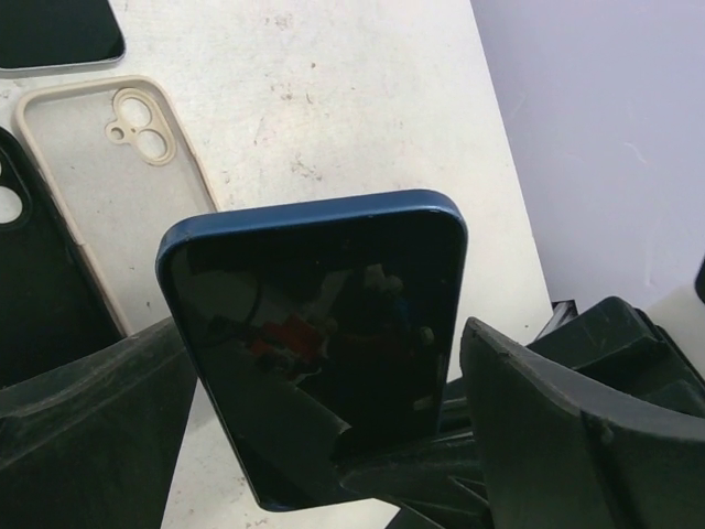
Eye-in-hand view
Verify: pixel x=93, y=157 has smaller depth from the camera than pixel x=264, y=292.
no
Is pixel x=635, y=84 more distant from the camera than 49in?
no
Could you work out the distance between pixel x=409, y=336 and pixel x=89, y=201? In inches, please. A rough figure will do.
7in
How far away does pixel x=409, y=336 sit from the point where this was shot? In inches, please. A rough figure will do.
5in
